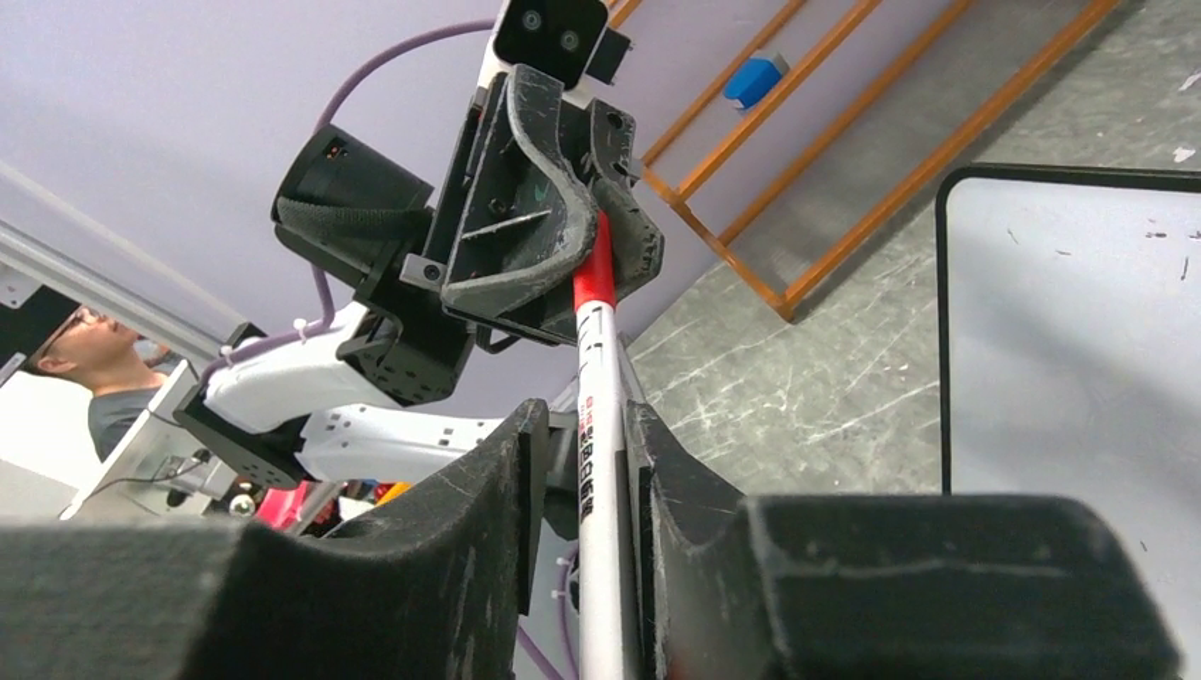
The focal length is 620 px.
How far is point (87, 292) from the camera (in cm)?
61.9
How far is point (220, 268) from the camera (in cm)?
69.6
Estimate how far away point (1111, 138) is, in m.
0.449
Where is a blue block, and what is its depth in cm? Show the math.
Position in the image: (752, 81)
Opposite edges: (734, 100), (773, 61)
Apparent size = √((773 - 734)² + (100 - 61)²) = 55 px
True size ≈ 4.6 cm
Depth = focal length · true size / apparent size = 620 · 4.6 / 55 = 51.9 cm
